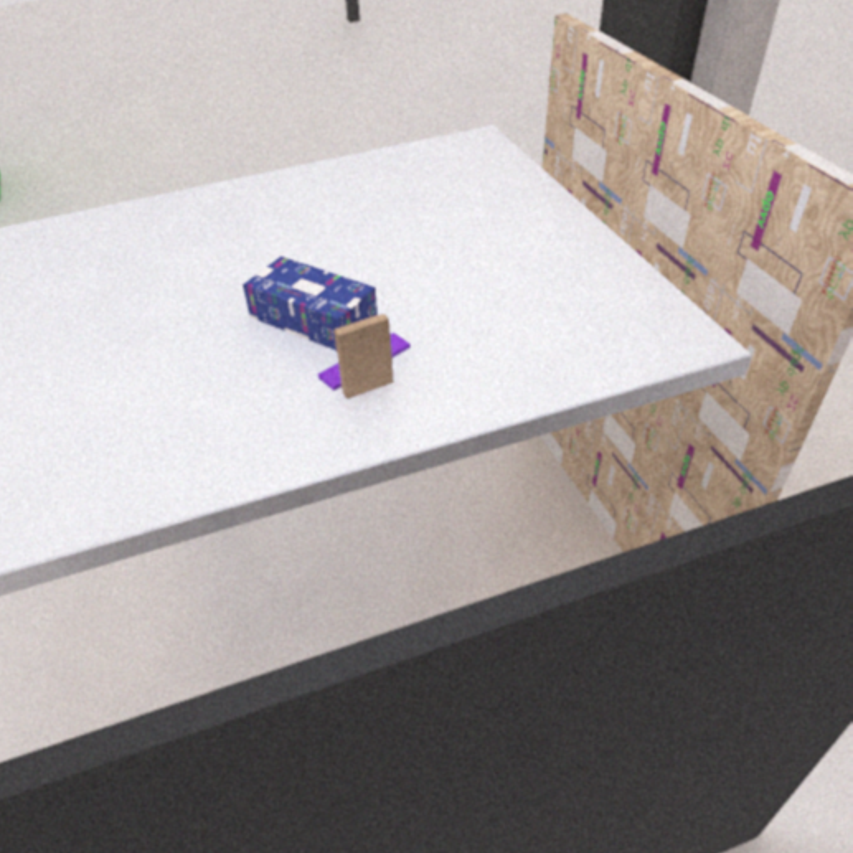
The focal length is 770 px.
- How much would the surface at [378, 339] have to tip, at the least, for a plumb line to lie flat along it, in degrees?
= 0
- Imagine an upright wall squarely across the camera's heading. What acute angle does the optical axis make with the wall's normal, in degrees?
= 43
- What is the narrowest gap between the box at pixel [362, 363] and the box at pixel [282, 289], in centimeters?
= 6.1
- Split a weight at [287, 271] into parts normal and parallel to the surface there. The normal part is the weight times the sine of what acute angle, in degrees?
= 90
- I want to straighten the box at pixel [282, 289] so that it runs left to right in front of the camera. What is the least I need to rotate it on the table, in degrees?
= 32
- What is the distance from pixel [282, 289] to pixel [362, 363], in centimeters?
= 15.7
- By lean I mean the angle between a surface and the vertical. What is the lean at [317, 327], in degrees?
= 0
